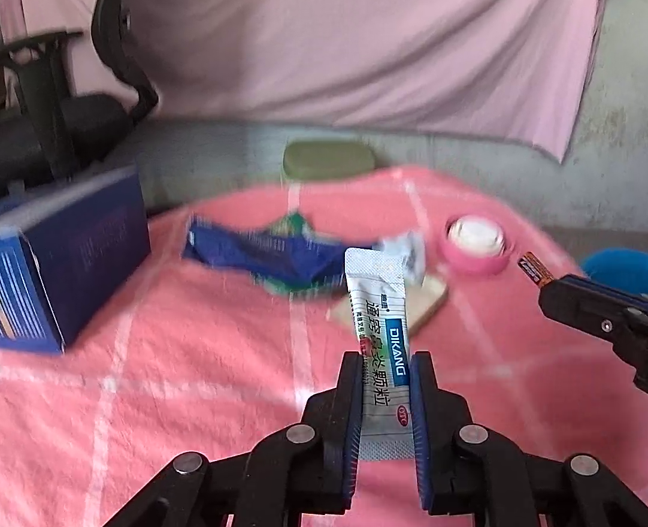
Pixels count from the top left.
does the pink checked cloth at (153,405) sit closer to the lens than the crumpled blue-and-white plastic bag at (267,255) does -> yes
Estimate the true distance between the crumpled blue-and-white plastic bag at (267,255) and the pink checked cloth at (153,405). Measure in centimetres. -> 10.7 cm
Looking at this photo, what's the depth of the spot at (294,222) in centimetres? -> 26.4 cm
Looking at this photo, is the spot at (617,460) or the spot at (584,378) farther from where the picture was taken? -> the spot at (584,378)
